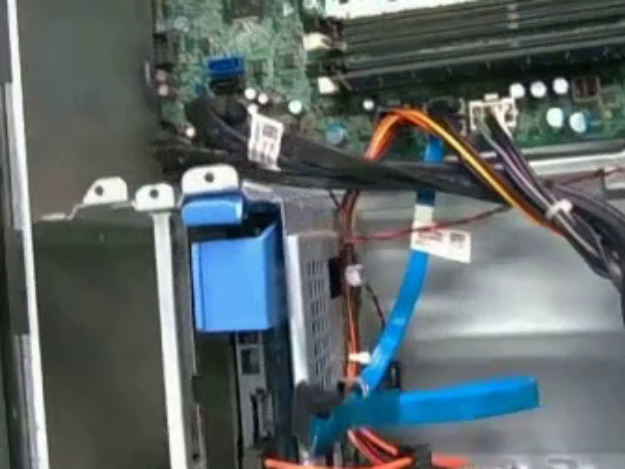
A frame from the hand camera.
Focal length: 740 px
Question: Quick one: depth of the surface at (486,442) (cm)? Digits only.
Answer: 35.6

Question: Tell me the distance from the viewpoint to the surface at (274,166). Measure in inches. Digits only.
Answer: 11.5

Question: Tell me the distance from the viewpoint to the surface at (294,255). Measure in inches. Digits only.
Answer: 8.7

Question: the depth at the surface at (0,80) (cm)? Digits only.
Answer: 21.9

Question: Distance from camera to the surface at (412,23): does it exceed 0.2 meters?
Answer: Yes

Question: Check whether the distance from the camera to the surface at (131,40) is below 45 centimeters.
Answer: Yes

